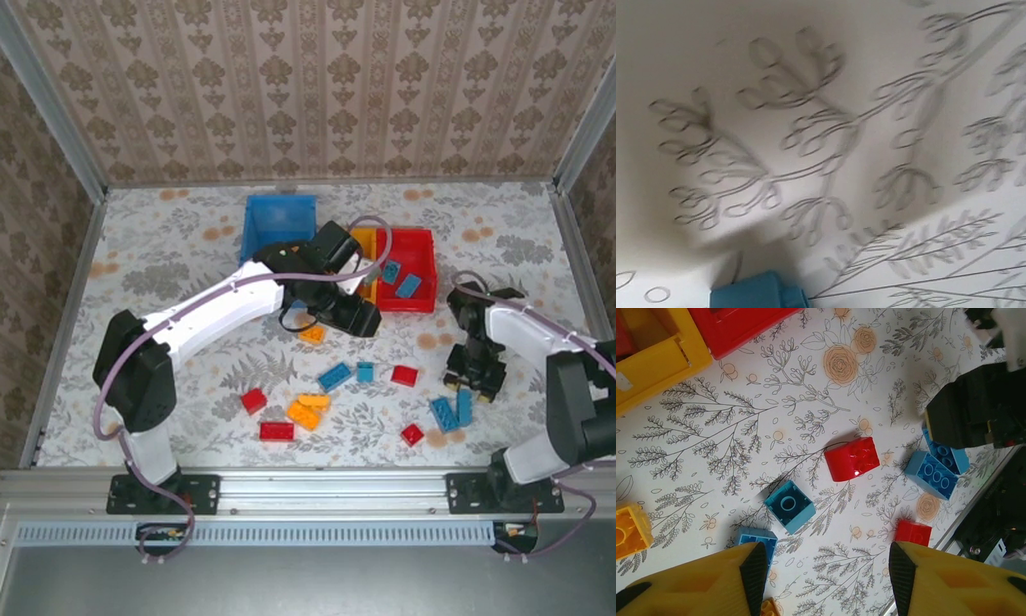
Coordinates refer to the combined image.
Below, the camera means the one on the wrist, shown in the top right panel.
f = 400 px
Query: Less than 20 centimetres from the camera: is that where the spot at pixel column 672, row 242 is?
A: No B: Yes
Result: B
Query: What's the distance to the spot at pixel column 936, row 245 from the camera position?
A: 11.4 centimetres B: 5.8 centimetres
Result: A
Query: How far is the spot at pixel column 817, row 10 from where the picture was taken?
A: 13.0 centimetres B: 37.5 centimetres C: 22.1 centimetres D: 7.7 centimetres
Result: D
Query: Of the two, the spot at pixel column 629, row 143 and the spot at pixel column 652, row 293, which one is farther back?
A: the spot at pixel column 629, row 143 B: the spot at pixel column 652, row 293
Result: B
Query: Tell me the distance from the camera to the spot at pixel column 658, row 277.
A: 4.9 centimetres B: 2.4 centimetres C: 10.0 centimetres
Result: C
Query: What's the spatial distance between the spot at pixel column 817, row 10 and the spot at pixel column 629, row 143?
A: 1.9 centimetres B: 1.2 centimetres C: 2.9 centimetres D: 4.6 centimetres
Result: D
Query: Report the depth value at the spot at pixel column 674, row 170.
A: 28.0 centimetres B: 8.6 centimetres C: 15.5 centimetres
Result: B
